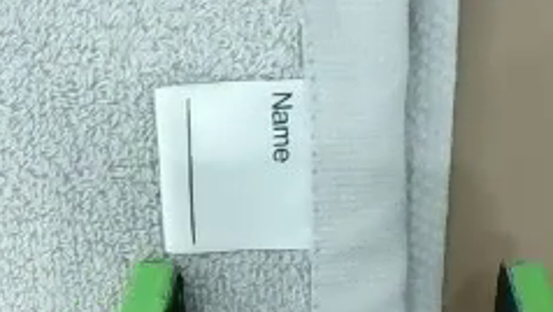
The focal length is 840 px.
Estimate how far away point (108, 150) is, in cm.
15.3
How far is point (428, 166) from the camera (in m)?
0.148
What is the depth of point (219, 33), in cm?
14.7
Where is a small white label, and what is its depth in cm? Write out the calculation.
Pixel: (235, 138)
Opposite edges: (231, 82), (239, 249)
Size in pixels = sqrt((239 - 231)^2 + (249 - 82)^2) = 167 px
True size ≈ 3.1 cm
Distance from the camera = focal length * true size / size in pixels = 840 * 3.1 / 167 = 15.6 cm
